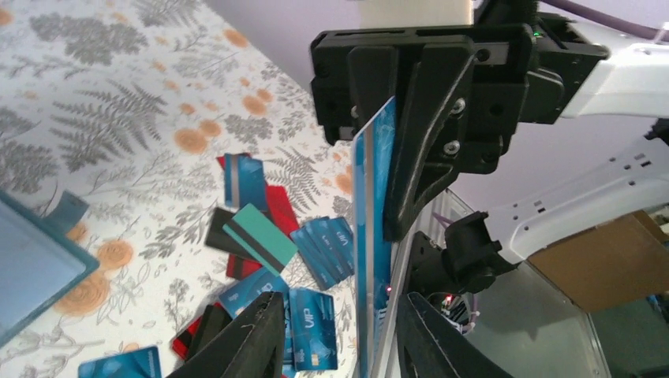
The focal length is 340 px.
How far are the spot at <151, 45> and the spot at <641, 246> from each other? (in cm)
97.4 cm.
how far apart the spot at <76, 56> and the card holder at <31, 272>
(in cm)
27.9 cm.
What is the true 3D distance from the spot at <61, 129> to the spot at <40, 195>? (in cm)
8.1 cm.
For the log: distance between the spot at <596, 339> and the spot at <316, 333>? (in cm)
78.5 cm.
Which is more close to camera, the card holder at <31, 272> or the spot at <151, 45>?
The card holder at <31, 272>.
